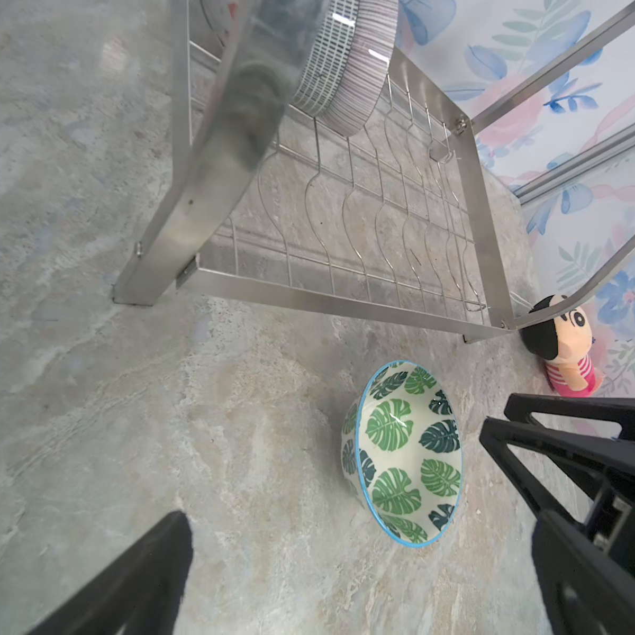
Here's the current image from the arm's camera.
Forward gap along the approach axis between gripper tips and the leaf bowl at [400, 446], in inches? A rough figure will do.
The leaf bowl at [400, 446]: 7 in.
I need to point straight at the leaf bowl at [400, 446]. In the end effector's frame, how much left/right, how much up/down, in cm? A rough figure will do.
To line the gripper up with the leaf bowl at [400, 446] in its own frame, it should move 3 cm right and 15 cm down.
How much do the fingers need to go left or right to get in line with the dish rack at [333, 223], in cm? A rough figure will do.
3 cm left to line up with the dish rack at [333, 223].
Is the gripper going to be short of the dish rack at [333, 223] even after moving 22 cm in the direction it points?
Yes.
